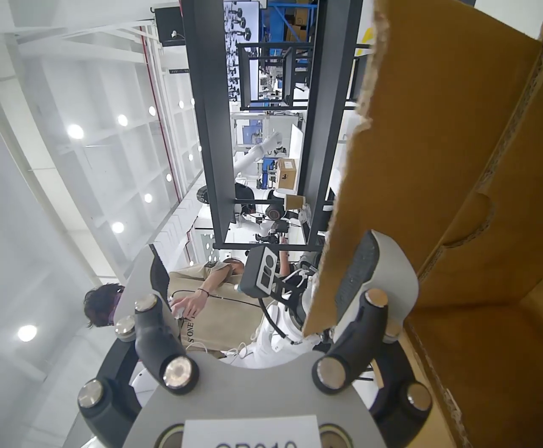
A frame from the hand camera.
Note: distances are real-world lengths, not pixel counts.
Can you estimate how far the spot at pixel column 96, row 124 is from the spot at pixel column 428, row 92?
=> 451.8 cm.
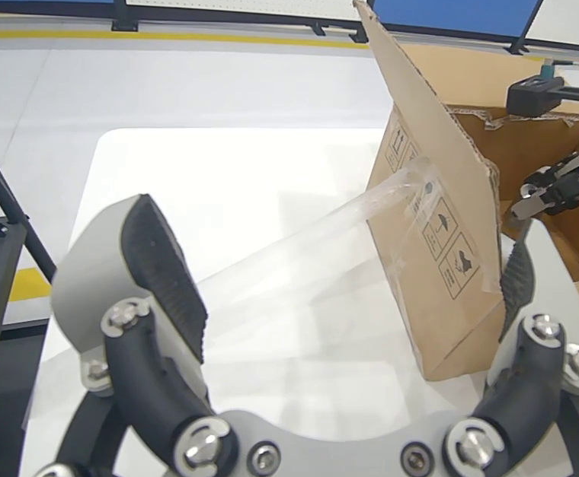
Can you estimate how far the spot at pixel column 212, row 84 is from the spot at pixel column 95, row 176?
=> 151.9 cm.
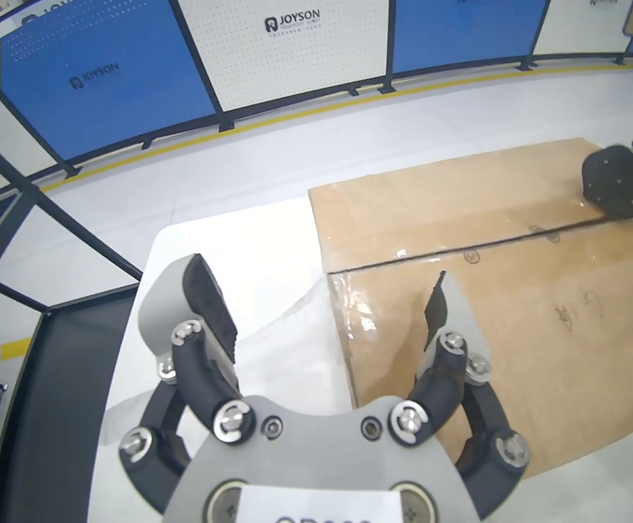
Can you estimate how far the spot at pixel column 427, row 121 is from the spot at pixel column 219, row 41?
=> 159.9 cm.
